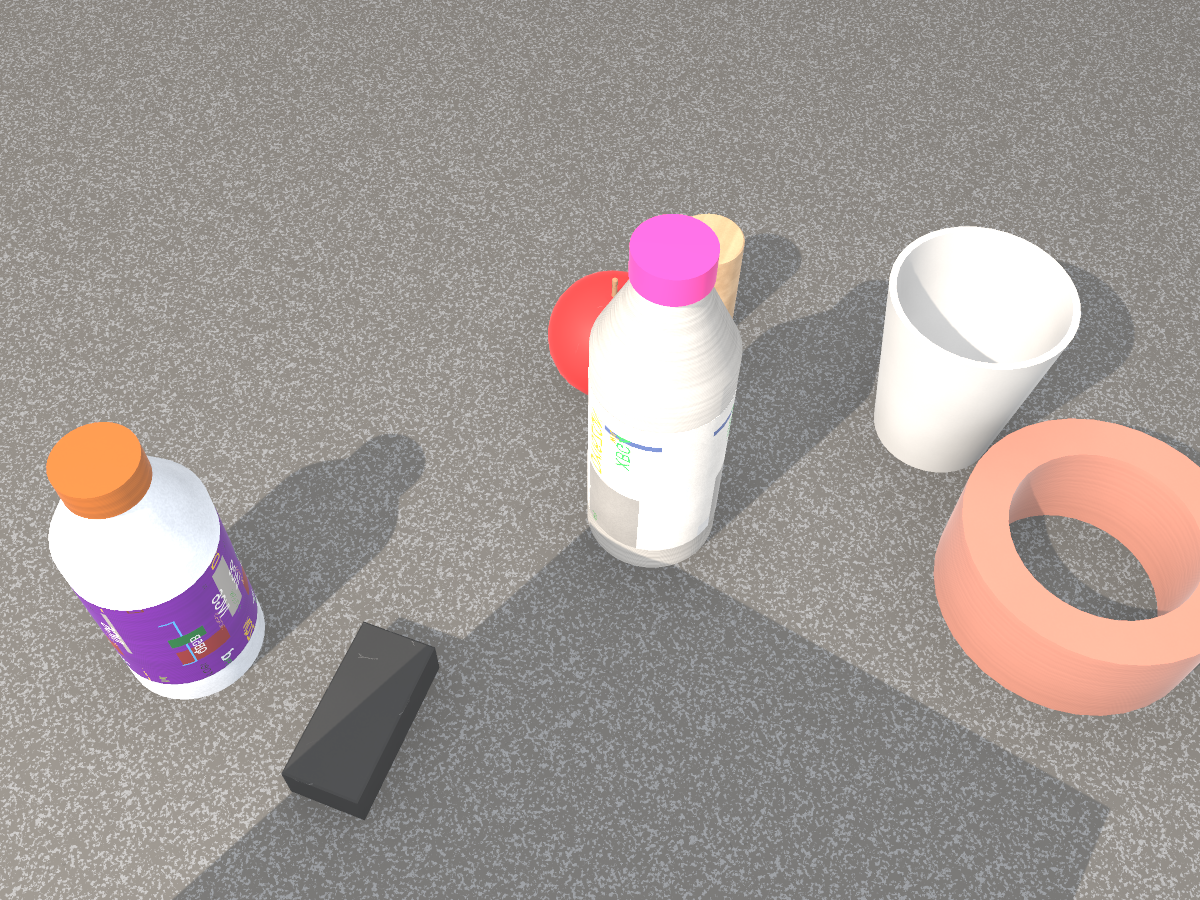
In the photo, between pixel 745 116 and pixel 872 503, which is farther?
pixel 745 116

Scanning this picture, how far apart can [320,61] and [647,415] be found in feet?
1.284

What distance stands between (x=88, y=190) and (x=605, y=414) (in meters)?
0.359

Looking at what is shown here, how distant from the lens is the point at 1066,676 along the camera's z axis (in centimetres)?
47.5

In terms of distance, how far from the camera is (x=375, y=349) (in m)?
0.597

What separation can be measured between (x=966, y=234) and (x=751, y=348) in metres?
0.120

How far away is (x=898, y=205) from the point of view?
657mm

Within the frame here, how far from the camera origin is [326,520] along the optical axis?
1.780ft

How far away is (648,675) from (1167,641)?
0.198 metres

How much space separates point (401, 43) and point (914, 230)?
317 mm

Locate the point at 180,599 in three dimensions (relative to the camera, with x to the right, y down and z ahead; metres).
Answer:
(-0.148, 0.053, 0.437)

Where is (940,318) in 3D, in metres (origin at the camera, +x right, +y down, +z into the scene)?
(0.154, -0.059, 0.558)

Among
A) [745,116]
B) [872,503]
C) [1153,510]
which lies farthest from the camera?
[745,116]

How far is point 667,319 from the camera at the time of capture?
1.370ft

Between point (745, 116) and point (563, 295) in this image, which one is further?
point (745, 116)

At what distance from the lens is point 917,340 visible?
0.489 meters

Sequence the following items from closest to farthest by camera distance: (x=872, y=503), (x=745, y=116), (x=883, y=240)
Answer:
(x=872, y=503), (x=883, y=240), (x=745, y=116)

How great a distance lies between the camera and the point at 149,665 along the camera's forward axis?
1.538ft

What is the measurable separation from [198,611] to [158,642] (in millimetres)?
20

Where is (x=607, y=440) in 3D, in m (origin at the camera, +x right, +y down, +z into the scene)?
(0.003, -0.004, 0.468)

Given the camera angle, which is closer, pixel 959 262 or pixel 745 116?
pixel 959 262

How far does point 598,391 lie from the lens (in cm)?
45.2

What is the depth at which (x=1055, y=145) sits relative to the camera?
685 millimetres
